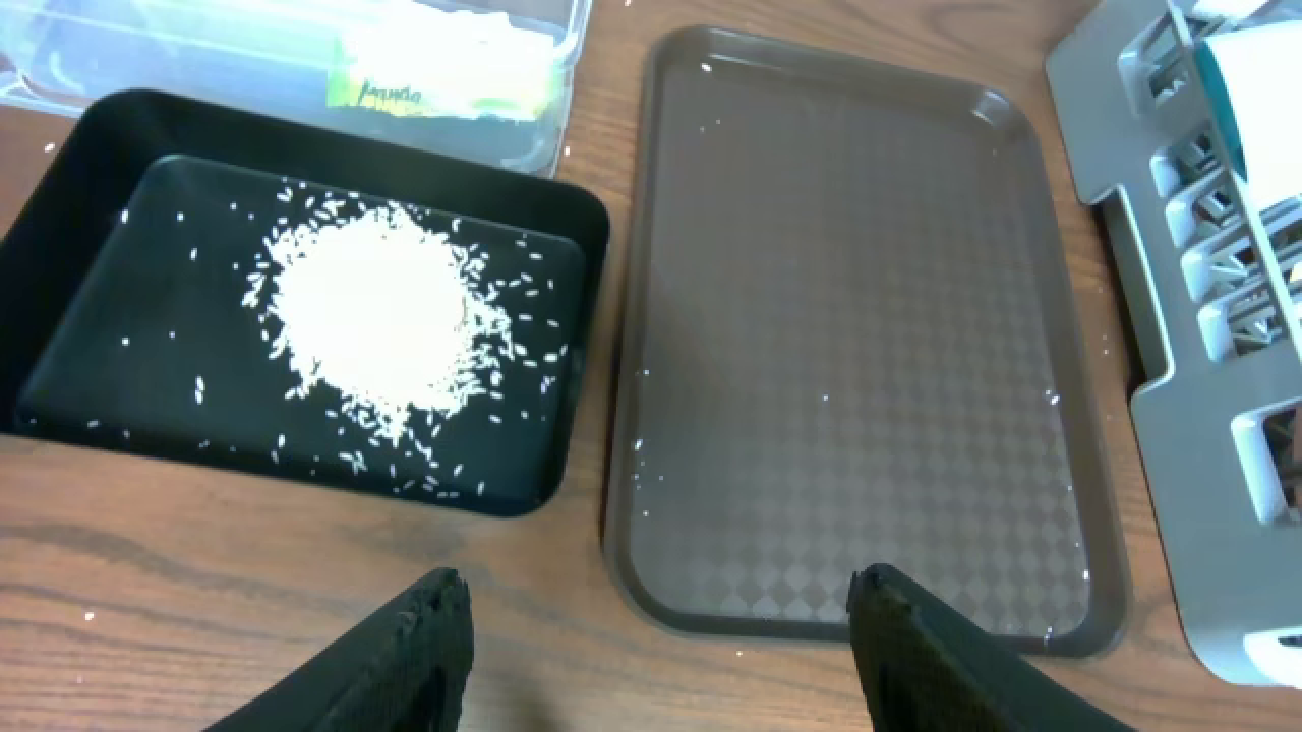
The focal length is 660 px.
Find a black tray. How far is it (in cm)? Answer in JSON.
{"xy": [84, 306], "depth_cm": 33.1}
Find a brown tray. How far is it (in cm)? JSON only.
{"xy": [855, 306], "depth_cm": 42.0}
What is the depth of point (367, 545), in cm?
31.8
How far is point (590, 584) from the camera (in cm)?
33.2
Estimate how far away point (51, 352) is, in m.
0.320
